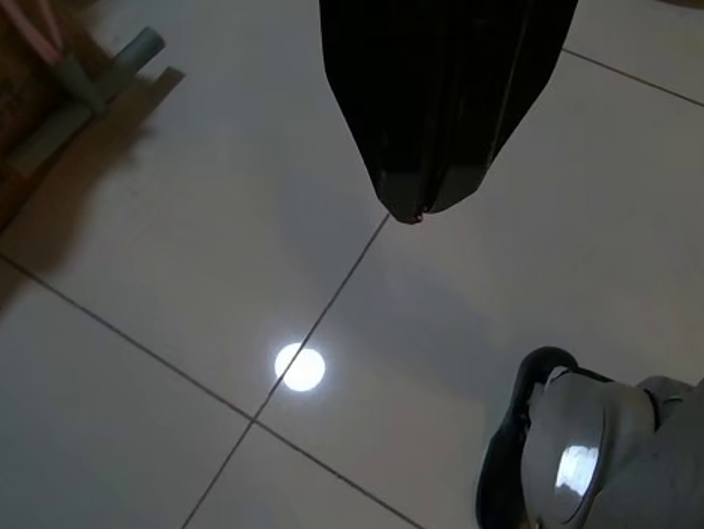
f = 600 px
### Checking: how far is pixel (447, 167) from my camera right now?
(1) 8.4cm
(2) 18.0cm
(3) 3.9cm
1

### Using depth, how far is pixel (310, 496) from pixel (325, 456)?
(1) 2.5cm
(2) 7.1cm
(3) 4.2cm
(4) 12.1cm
3

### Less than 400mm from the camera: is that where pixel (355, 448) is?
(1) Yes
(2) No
2

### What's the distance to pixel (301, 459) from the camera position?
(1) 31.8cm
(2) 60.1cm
2

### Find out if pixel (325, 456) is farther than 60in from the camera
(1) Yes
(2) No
2

